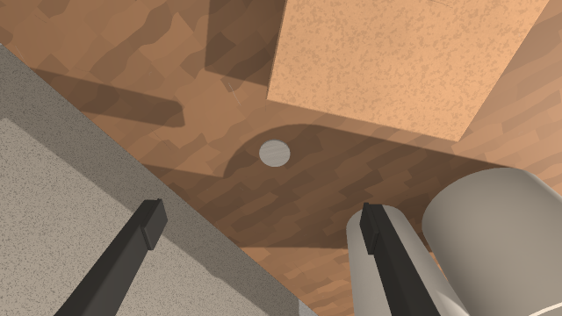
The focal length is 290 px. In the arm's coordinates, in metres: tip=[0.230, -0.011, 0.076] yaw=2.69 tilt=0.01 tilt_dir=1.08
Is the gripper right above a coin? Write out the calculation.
Coin: at (274, 153)
Where the gripper would land: (269, 148)
Offset right in the image ≈ 0.004 m
Offset up in the image ≈ -0.004 m
Image right, in the arm's axes = (cos(yaw), sin(yaw)) = (cos(2.69), sin(2.69)) = (-0.900, 0.436)
Image up, in the arm's axes = (-sin(yaw), cos(yaw)) = (-0.436, -0.900)
Move = offset right × image right + offset up × image up = 0.004 × (-0.900, 0.436) + (-0.004) × (-0.436, -0.900) = (-0.002, 0.005) m
Goal = tip + move = (0.230, -0.011) + (-0.002, 0.005) = (0.228, -0.006) m
Distance to move = √((-0.002)² + 0.005²) = 0.005 m
Lined up (within 0.02 m)? 0.005 < 0.02, so yes
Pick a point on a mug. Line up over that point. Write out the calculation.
Mug: at (500, 242)
Where the gripper would land: (269, 148)
Offset right in the image ≈ 0.127 m
Offset up in the image ≈ -0.026 m
Image right, in the arm's axes = (cos(yaw), sin(yaw)) = (cos(2.69), sin(2.69)) = (-0.900, 0.436)
Image up, in the arm's axes = (-sin(yaw), cos(yaw)) = (-0.436, -0.900)
Move = offset right × image right + offset up × image up = 0.127 × (-0.900, 0.436) + (-0.026) × (-0.436, -0.900) = (-0.103, 0.079) m
Goal = tip + move = (0.230, -0.011) + (-0.103, 0.079) = (0.127, 0.068) m
Distance to move = √((-0.103)² + 0.079²) = 0.130 m
Lined up to begin with (within 0.02 m)? 0.130 ≥ 0.02, so no
